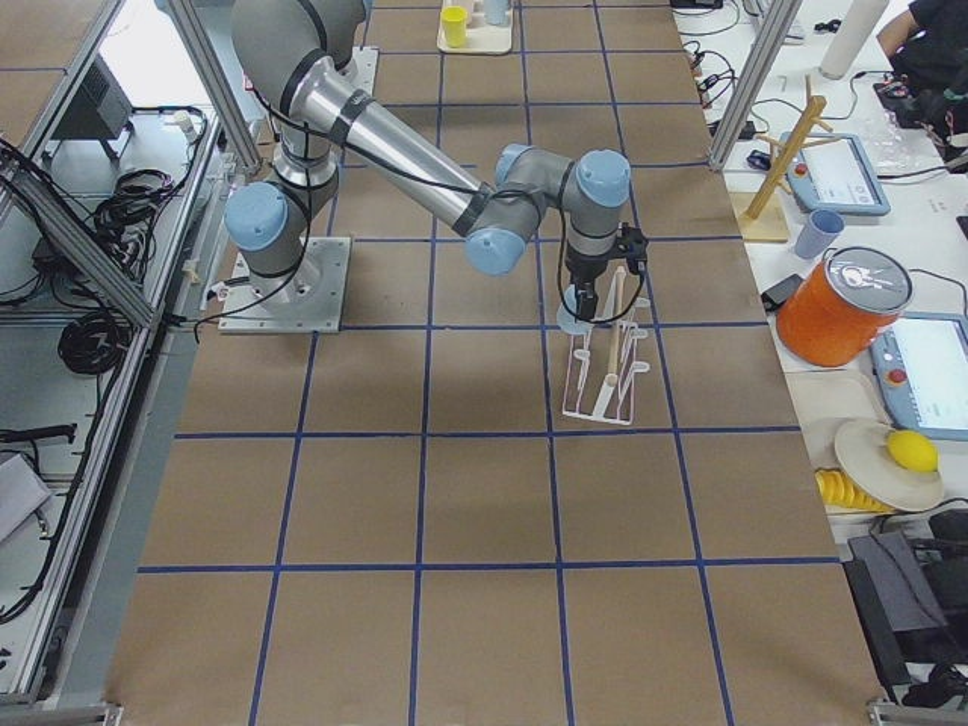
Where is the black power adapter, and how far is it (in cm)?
(769, 300), 126.1 cm
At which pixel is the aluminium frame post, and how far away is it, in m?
(775, 29), 1.100 m
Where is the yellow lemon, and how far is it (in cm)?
(917, 452), 103.4 cm
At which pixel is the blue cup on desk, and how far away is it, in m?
(823, 226), 1.308 m
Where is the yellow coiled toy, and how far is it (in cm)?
(835, 489), 104.1 cm
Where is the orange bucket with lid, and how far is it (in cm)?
(832, 309), 107.8 cm
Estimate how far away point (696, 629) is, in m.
0.894
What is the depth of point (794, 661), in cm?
86.9
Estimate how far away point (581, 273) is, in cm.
93.0
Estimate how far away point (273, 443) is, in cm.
105.4
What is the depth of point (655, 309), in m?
1.198
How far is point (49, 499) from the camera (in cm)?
164.3
